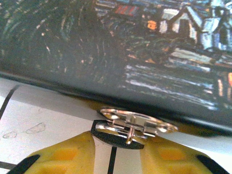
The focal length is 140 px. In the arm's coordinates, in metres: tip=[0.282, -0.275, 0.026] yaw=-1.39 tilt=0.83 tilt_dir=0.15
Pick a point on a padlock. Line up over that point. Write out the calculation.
Padlock: at (123, 131)
Where the gripper would land: (117, 140)
Offset right in the picture: about 0.002 m
Offset up in the picture: about 0.004 m
Picture right, in the arm's axes = (cos(yaw), sin(yaw)) = (cos(-1.39), sin(-1.39)) = (0.180, -0.984)
Picture up, in the arm's axes = (-sin(yaw), cos(yaw)) = (0.984, 0.180)
Move = offset right * picture right + offset up * picture up = 0.002 * (0.180, -0.984) + 0.004 * (0.984, 0.180) = (0.004, -0.001) m
Target = tip + move = (0.282, -0.275) + (0.004, -0.001) = (0.286, -0.276) m
Distance to move = sqrt(0.004^2 + (-0.001)^2) = 0.004 m
Already lined up (within 0.02 m)? 0.004 < 0.02, so yes
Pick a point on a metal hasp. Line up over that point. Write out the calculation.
Metal hasp: at (137, 120)
Where the gripper would land: (117, 140)
Offset right in the picture: about 0.007 m
Offset up in the picture: about 0.008 m
Picture right, in the arm's axes = (cos(yaw), sin(yaw)) = (cos(-1.39), sin(-1.39)) = (0.180, -0.984)
Picture up, in the arm's axes = (-sin(yaw), cos(yaw)) = (0.984, 0.180)
Move = offset right * picture right + offset up * picture up = 0.007 * (0.180, -0.984) + 0.008 * (0.984, 0.180) = (0.009, -0.005) m
Target = tip + move = (0.282, -0.275) + (0.009, -0.005) = (0.291, -0.280) m
Distance to move = sqrt(0.009^2 + (-0.005)^2) = 0.010 m
Already lined up (within 0.02 m)? 0.010 < 0.02, so yes
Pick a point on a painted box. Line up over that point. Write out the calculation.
Painted box: at (109, 47)
Where the gripper would land: (117, 140)
Offset right in the picture: about -0.006 m
Offset up in the picture: about 0.039 m
Picture right, in the arm's axes = (cos(yaw), sin(yaw)) = (cos(-1.39), sin(-1.39)) = (0.180, -0.984)
Picture up, in the arm's axes = (-sin(yaw), cos(yaw)) = (0.984, 0.180)
Move = offset right * picture right + offset up * picture up = -0.006 * (0.180, -0.984) + 0.039 * (0.984, 0.180) = (0.037, 0.013) m
Target = tip + move = (0.282, -0.275) + (0.037, 0.013) = (0.319, -0.262) m
Distance to move = sqrt(0.037^2 + 0.013^2) = 0.039 m
Already lined up (within 0.02 m)? 0.039 >= 0.02, so no
